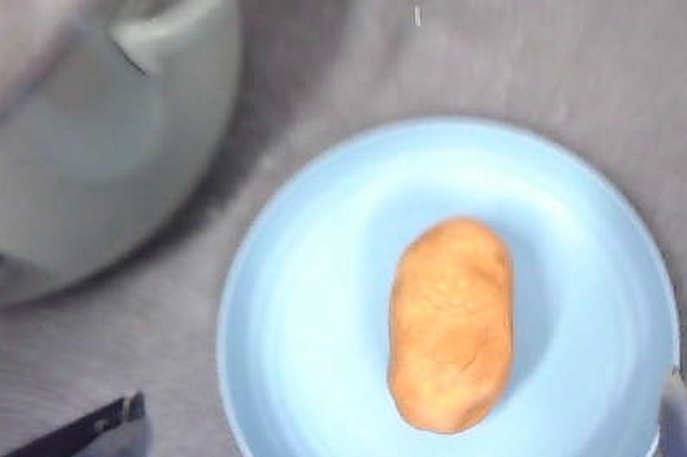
Could you tell me the side and height adjustment to line the gripper up with the steamer, in mm?
=> 110 mm to the left; 21 mm up
In the approach direction, what's the distance between the fingertips and the steamer, in mm?
=> around 169 mm
How far apart are the fingertips and the potato, in mm?
=> around 152 mm
With 100 mm more along my pointing direction, would I still be short of the plate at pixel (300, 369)?
=> yes
need to line the fingers up with the plate, which way, left or right?
=> left
